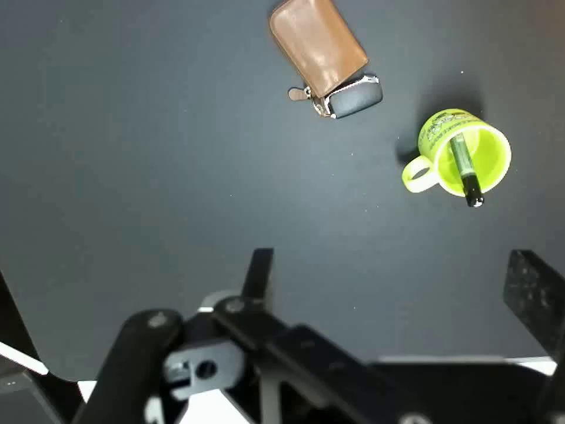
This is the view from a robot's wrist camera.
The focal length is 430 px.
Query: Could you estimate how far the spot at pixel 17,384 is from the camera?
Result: about 116.9 cm
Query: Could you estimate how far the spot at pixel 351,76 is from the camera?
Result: about 53.3 cm
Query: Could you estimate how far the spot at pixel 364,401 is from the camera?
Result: about 7.3 cm
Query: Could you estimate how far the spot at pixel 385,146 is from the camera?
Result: about 58.1 cm
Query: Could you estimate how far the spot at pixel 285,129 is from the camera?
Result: about 58.0 cm
